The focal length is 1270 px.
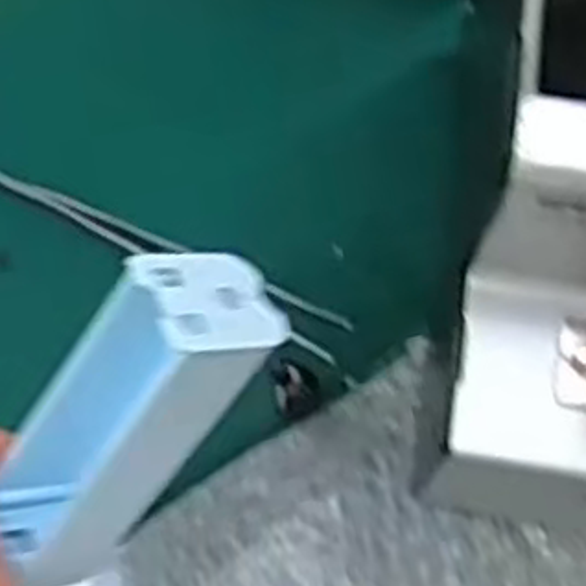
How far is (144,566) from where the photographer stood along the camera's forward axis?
0.42 metres

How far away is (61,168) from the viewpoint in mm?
498

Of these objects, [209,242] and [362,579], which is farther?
[209,242]

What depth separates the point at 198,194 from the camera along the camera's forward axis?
497 mm

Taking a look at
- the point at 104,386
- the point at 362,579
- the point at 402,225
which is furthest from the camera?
the point at 402,225

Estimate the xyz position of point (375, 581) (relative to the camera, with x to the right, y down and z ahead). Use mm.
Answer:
(26, 92, 422)

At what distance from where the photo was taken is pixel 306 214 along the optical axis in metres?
0.49

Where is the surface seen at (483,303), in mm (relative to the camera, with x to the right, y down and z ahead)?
(55, 3, 378)

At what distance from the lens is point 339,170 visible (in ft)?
1.61

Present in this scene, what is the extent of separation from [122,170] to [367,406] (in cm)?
13.8

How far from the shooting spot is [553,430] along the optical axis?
37.1 cm

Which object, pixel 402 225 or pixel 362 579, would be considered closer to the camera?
pixel 362 579

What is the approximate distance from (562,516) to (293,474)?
0.09 meters

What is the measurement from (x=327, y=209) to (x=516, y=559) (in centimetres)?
14.3

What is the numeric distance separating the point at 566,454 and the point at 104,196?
0.21 metres

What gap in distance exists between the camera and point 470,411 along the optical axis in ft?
1.21

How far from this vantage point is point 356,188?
1.595 ft

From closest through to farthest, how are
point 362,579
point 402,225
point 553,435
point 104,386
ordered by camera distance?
1. point 104,386
2. point 553,435
3. point 362,579
4. point 402,225

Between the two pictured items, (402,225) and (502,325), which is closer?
(502,325)

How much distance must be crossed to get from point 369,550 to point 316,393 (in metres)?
0.06

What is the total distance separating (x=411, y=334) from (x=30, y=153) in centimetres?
16.6

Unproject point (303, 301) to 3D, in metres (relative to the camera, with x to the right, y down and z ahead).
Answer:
(0.003, 0.003, 0.457)

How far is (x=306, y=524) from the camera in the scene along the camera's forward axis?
0.43 metres
